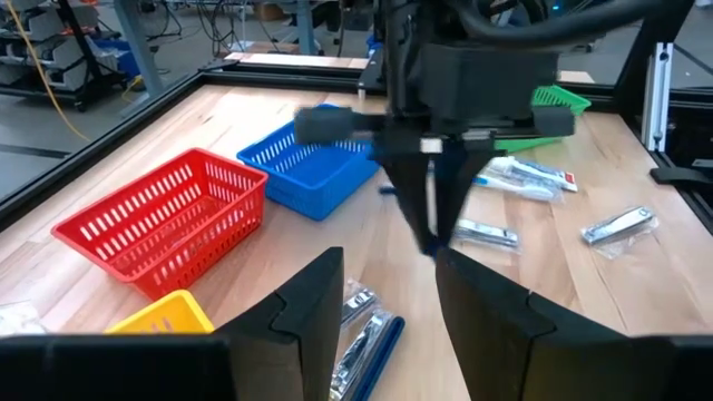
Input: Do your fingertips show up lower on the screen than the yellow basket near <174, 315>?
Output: No.
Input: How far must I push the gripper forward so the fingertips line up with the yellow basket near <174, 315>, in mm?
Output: 105 millimeters.
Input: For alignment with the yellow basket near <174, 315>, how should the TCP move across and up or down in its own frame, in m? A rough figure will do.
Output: 0.14 meters to the left, 0.10 meters down.
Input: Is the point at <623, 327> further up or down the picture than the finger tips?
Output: Down.
